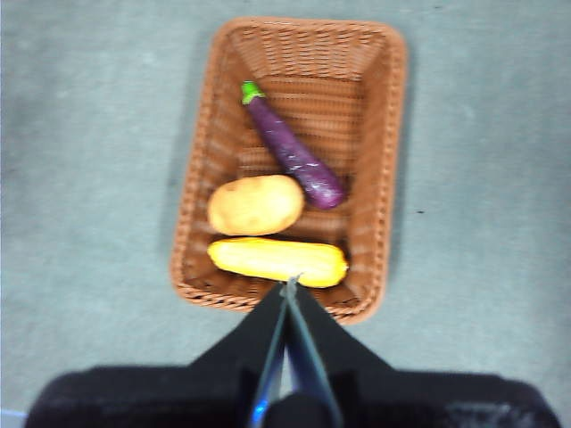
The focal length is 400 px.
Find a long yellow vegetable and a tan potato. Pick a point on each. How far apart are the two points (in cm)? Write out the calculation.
Long yellow vegetable: at (277, 260), depth: about 37.5 cm
Tan potato: at (256, 205), depth: about 36.7 cm
Offset in the image plane: about 5.5 cm
Depth offset = 37.5 - 36.7 = 0.8 cm
Total distance = sqrt(offset in the image plane^2 + depth offset^2) = sqrt(5.5^2 + 0.8^2) = 5.6 cm
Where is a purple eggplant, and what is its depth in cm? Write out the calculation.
Pixel: (290, 152)
Opposite edges: (273, 157), (297, 138)
Apparent size = sqrt((297 - 273)^2 + (157 - 138)^2) = 31 px
Physical size: about 3.0 cm
Distance = focal length * physical size / apparent size = 400 * 3.0 / 31 = 38.7 cm
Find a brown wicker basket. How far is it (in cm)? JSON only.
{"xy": [268, 53], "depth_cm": 43.6}
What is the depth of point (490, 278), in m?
0.410
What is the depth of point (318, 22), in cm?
40.7
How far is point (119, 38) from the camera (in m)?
0.495
